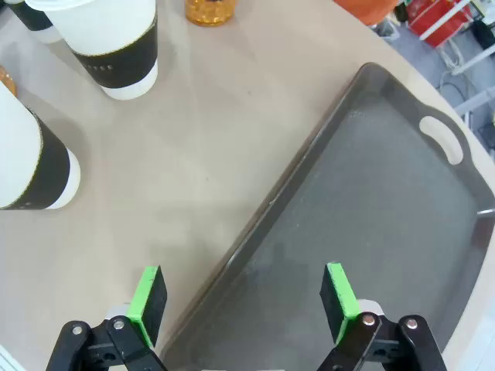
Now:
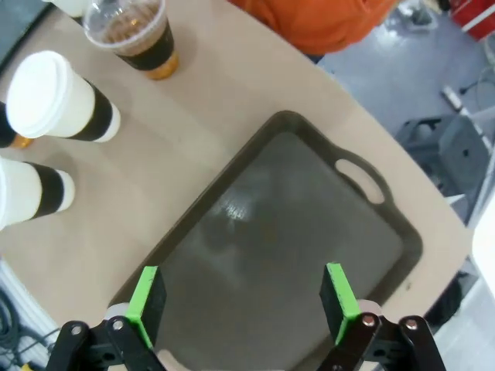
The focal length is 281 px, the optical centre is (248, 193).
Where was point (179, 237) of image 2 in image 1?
[268, 225]
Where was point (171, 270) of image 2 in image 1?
[256, 279]
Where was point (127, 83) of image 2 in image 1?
[164, 30]
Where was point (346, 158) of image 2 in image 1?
[431, 114]
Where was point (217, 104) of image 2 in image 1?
[289, 57]
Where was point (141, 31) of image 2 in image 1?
out of view
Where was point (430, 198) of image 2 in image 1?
[484, 159]
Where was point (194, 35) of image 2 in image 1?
out of view
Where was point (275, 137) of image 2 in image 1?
[360, 94]
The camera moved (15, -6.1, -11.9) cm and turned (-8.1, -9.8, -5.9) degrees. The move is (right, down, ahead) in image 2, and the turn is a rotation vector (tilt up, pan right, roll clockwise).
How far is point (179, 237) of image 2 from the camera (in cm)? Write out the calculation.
In image 1: (268, 225)
Lens distortion: small
With the camera's turn undone = (268, 225) rotated by (8.1, 9.8, 5.9) degrees = (316, 190)
Shift in x = 316 - 179 = 137 px
Pixels from centre = 316 - 248 = 68 px
Depth = (focal length * move right - pixels from centre * move ahead) / shift = (281 * 15 - 68 * (-11.9)) / 137 = (4215 - (-809.2)) / 137 = 5024.2 / 137 = 36.7 cm
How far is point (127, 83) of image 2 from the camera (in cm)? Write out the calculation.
In image 1: (164, 30)
Lens distortion: too large to triangulate
Depth ~ 36.5 cm
